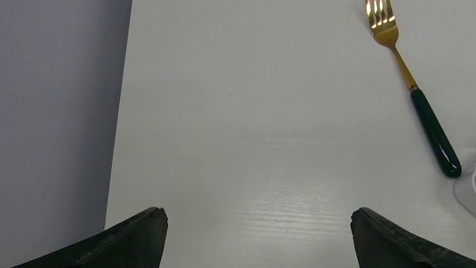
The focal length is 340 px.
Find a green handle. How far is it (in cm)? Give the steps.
Position in the image: (444, 153)
Endpoints: (416, 89), (455, 177)
Apparent size = √((455 − 416)² + (177 − 89)²) = 96 px
Physical size ≈ 8.3 cm
Depth = focal length × physical size / apparent size = 340 × 8.3 / 96 = 29.4 cm
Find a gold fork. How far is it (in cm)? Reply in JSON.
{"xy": [378, 4], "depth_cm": 32.2}
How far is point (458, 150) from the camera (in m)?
0.294
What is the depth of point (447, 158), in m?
0.287
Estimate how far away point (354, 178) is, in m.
0.303
